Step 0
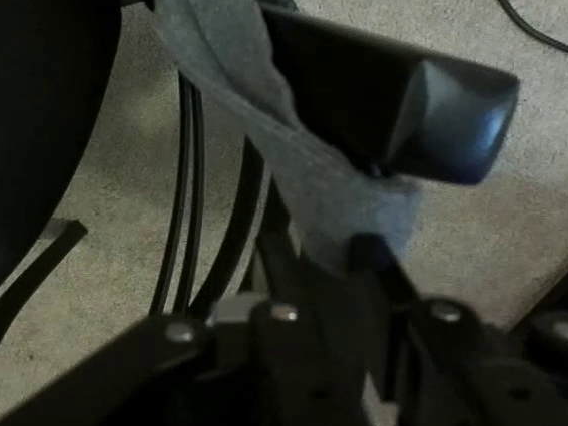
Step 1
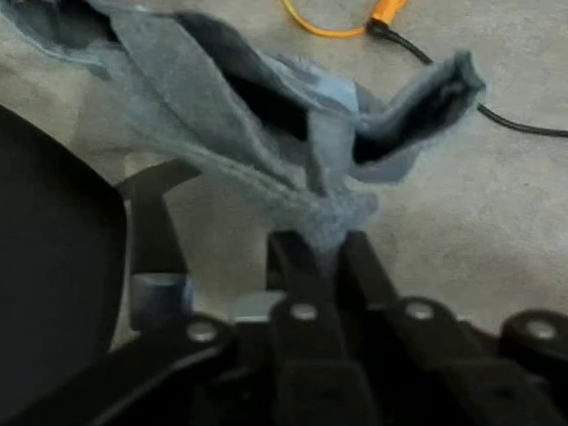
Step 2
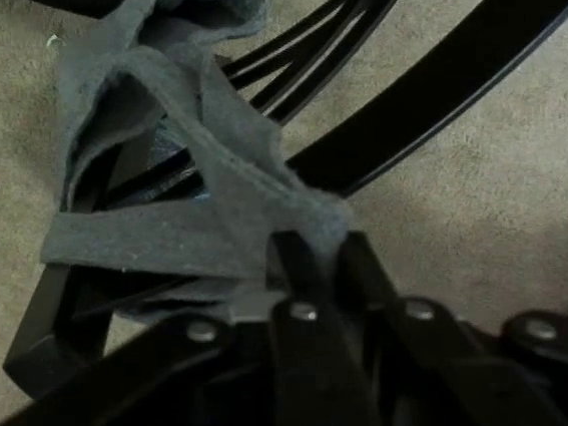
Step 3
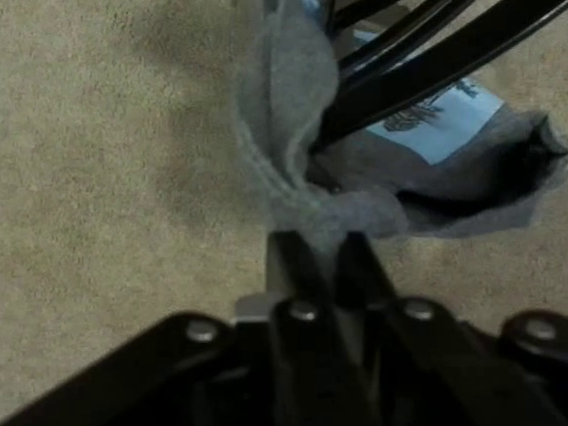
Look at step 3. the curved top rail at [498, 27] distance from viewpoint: 28 centimetres
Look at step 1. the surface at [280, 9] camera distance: 113 centimetres
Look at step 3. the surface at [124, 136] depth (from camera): 126 centimetres
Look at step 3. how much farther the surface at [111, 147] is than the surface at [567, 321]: 115 centimetres
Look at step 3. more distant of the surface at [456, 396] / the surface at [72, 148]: The surface at [72, 148]
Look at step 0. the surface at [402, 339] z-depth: 13 centimetres
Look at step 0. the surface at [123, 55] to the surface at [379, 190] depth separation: 83 centimetres
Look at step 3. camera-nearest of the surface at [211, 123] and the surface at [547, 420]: The surface at [547, 420]
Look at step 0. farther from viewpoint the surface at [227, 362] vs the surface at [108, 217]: The surface at [108, 217]
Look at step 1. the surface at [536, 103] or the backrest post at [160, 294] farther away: The surface at [536, 103]
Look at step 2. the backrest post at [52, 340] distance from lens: 24 centimetres
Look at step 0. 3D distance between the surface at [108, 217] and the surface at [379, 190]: 95 centimetres
